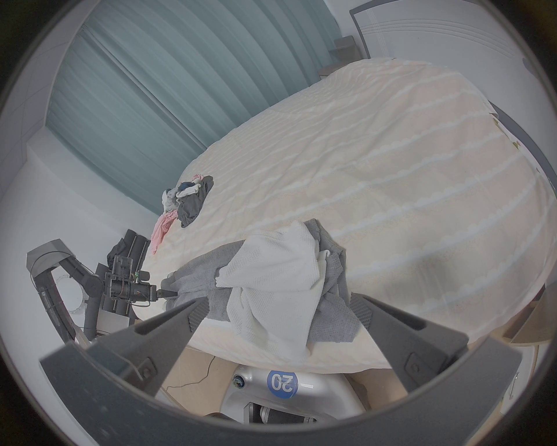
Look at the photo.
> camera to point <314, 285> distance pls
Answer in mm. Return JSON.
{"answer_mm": 213}
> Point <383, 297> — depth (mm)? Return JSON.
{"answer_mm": 174}
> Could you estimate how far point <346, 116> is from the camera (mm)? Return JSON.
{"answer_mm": 395}
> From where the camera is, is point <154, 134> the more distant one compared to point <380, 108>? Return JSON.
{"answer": true}
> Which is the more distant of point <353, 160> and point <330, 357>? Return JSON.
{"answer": "point <353, 160>"}
